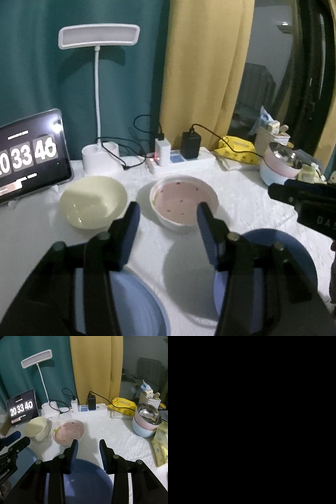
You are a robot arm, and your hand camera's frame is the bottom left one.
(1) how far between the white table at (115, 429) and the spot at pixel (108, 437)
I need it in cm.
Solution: 5.7 cm
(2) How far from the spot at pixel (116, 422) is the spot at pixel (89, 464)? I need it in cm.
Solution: 25.0 cm
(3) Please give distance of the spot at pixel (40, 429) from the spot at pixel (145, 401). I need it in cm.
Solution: 53.9 cm
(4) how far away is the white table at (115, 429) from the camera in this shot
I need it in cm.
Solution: 32.0 cm
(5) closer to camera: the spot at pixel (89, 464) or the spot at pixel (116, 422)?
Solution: The spot at pixel (89, 464)
